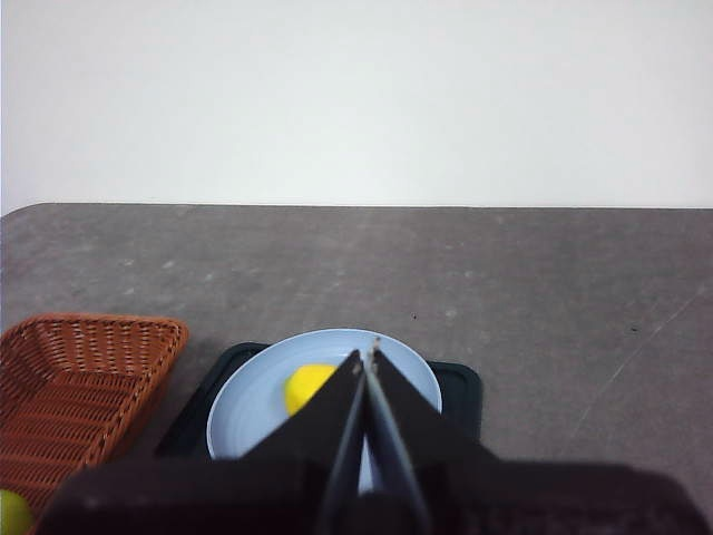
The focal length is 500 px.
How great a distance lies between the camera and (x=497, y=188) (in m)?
0.784

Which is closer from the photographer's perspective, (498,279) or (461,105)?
(498,279)

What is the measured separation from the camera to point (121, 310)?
0.635 m

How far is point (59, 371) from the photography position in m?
0.525

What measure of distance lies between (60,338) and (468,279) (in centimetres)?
46.1

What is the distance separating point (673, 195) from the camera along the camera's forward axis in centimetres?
73.9

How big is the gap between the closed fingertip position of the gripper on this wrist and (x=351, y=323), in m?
0.455

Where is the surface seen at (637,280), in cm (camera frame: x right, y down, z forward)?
(32.3, 1.7, 59.9)

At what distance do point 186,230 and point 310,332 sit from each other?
1.319 ft

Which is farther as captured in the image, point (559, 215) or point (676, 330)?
point (559, 215)

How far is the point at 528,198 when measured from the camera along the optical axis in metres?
0.783

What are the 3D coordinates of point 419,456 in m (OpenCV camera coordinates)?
(0.009, 0.030, 0.080)

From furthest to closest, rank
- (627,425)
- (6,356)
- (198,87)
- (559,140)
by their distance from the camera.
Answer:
1. (198,87)
2. (559,140)
3. (6,356)
4. (627,425)

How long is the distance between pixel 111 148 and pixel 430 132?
1.825 feet

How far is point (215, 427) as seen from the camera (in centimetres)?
42.5

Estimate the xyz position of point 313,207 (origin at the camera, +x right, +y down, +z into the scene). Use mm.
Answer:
(-88, -99, 850)

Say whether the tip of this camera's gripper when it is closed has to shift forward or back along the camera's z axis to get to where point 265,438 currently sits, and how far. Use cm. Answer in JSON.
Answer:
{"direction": "back", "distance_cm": 3.6}

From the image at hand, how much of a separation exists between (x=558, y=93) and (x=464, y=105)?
0.422 ft

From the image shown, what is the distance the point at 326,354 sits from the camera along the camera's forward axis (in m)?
0.504

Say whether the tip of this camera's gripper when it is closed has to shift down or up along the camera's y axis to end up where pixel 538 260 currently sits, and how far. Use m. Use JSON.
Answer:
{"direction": "up", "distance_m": 0.037}

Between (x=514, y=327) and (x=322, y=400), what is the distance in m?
0.479

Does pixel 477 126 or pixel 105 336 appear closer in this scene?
pixel 105 336

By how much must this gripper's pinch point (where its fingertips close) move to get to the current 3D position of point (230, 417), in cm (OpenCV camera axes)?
(-12.0, 10.4, 32.2)

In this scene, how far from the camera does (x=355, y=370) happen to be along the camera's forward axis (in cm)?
11.5

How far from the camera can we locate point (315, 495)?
6.8 centimetres

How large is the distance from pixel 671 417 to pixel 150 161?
2.754 ft

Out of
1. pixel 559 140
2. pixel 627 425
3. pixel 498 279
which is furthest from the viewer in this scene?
pixel 559 140
